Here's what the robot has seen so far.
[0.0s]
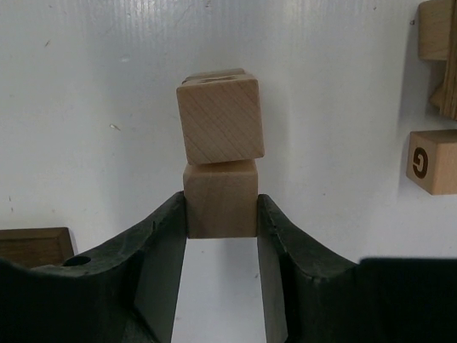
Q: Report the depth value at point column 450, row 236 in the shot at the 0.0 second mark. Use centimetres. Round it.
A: 22 centimetres
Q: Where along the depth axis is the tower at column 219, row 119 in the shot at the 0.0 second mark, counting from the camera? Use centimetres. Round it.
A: 12 centimetres
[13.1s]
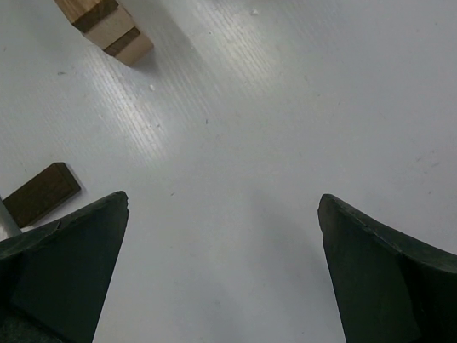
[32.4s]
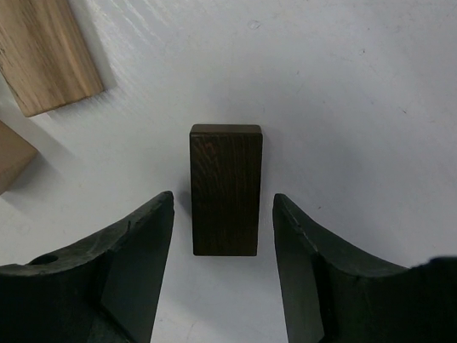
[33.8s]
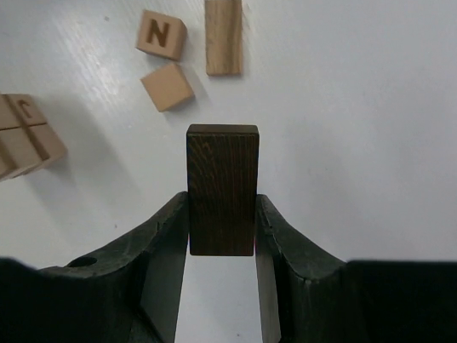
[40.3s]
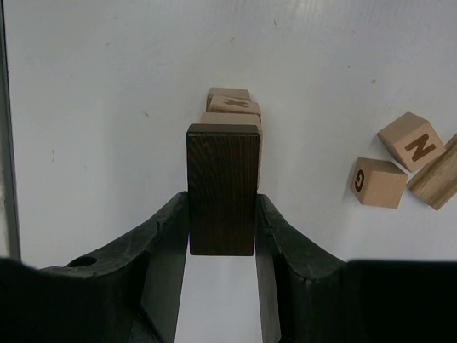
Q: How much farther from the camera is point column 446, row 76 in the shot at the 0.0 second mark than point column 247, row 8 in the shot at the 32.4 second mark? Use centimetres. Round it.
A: 3 centimetres
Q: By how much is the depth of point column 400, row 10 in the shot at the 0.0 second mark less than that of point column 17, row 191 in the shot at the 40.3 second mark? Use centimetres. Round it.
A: 12 centimetres
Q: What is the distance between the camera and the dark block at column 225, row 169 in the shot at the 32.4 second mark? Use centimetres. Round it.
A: 14 centimetres
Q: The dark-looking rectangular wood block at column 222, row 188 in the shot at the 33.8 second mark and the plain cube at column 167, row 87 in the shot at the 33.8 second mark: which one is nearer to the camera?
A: the dark-looking rectangular wood block
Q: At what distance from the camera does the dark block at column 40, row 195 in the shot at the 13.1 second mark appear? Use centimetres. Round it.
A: 29 centimetres
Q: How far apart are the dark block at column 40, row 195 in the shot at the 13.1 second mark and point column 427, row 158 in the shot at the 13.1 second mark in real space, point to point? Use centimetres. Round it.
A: 32 centimetres
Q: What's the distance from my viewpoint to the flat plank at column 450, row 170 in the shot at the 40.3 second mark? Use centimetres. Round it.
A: 26 centimetres
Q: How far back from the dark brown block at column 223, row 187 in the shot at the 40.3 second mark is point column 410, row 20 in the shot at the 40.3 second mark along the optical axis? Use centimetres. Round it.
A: 9 centimetres
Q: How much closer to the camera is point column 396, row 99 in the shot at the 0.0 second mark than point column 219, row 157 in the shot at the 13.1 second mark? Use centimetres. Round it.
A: 9 centimetres
